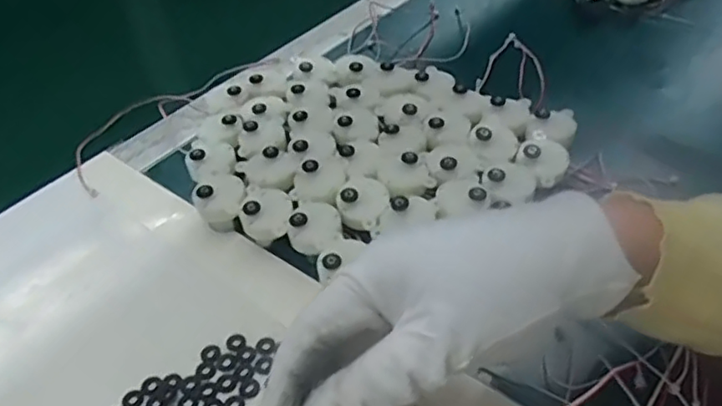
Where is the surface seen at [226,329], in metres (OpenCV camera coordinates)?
(-0.075, 0.070, 0.346)

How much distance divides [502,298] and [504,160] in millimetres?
183

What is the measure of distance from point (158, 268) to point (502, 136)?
0.234m

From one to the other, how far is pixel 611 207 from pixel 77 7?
885 millimetres

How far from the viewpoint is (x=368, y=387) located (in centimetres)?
22.5

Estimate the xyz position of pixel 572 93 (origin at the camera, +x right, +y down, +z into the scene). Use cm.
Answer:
(16.4, -8.5, 48.6)

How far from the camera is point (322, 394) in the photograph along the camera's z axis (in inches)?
8.95

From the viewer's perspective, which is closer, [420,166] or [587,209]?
[587,209]

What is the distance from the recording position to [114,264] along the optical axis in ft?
1.263

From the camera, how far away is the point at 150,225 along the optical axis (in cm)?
40.9

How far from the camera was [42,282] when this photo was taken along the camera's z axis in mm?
379

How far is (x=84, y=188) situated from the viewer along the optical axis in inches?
17.12

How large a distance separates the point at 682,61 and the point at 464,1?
0.201 meters

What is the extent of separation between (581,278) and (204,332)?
206 millimetres

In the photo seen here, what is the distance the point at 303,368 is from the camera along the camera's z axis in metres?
0.244

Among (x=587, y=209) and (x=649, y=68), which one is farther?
(x=649, y=68)

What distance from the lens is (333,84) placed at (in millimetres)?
477

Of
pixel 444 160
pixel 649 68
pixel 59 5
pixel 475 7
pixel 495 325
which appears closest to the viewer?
pixel 495 325

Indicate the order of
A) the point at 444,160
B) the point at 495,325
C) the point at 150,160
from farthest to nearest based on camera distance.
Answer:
the point at 150,160
the point at 444,160
the point at 495,325

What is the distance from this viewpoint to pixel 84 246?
15.67 inches

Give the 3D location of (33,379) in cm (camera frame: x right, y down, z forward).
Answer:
(-17.3, 9.3, 33.0)

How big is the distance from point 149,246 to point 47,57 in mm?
704

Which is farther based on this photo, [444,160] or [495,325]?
[444,160]
